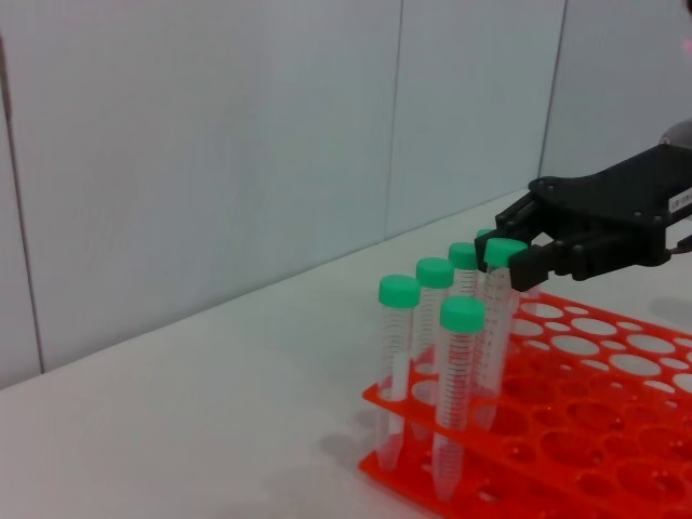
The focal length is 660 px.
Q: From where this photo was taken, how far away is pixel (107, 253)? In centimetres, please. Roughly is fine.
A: 48 cm
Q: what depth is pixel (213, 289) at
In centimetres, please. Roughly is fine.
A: 57 cm
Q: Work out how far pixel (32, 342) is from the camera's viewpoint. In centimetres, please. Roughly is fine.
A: 45 cm
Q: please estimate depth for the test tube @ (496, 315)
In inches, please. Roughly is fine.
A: 14 in
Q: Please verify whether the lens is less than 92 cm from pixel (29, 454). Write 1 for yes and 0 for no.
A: 1
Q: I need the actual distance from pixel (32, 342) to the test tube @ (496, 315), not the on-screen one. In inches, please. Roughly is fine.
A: 12 in
